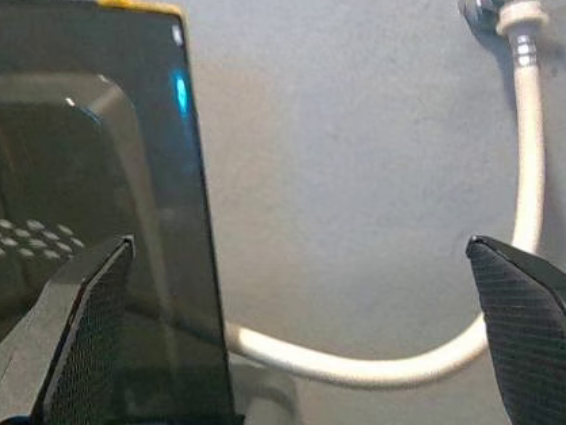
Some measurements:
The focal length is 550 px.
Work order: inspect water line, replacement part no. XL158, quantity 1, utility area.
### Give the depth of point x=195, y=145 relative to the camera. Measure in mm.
320

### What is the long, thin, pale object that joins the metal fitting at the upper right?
It is a white hose.

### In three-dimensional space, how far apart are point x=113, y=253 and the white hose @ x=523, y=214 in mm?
356

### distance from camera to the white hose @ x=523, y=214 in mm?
395

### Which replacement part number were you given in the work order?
The replacement part number is XL158.

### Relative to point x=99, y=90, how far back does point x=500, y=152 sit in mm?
197

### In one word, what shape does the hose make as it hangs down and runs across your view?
Curved

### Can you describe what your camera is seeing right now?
Between my two dark gripper fingers, I see a pale hose hanging from a metal fitting in front of a grey wall, with a glossy dark panel on the left.

